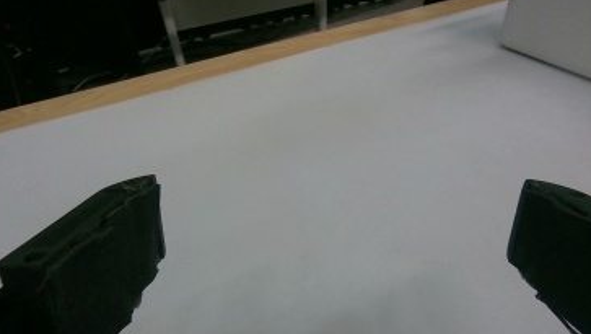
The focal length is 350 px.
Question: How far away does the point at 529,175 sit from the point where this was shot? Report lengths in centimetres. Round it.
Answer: 25

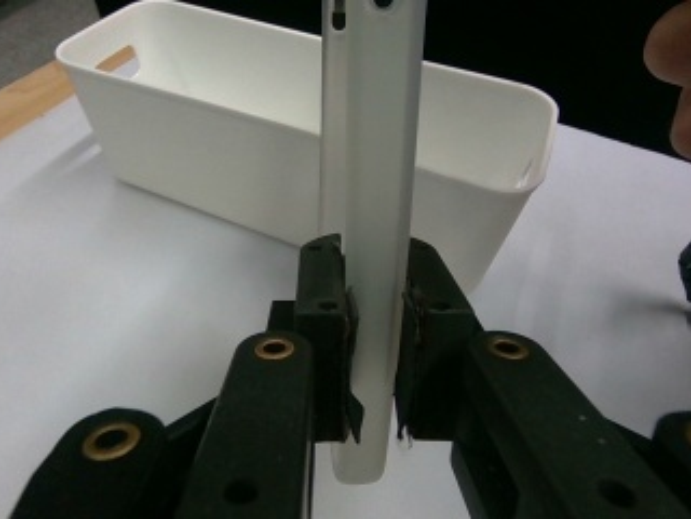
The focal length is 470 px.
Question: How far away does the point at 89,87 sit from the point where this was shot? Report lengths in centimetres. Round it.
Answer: 26

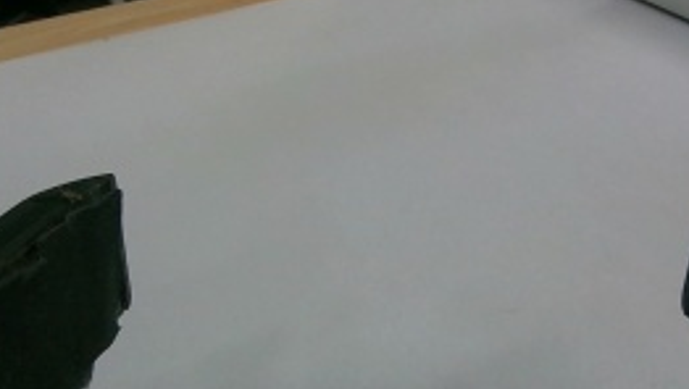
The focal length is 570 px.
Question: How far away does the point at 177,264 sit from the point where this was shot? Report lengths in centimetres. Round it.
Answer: 24

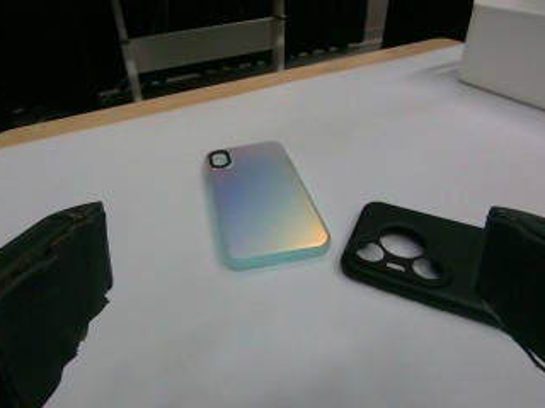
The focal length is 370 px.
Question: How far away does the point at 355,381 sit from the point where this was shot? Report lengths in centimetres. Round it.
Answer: 19

